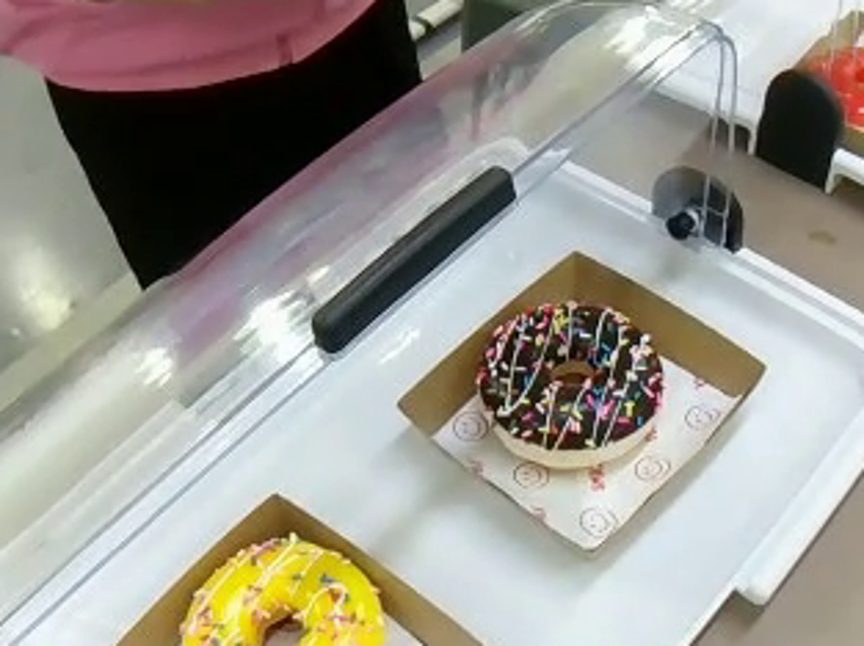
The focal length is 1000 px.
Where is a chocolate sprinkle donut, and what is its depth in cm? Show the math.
Pixel: (603, 398)
Edges: (478, 375), (661, 375)
Size in pixels = 661 - 478 = 183 px
Real size ≈ 9.1 cm
Distance from the camera = focal length * real size / size in pixels = 1000 * 9.1 / 183 = 49.7 cm
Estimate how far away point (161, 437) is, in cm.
32.2
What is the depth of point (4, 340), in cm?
185.2
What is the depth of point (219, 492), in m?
0.515
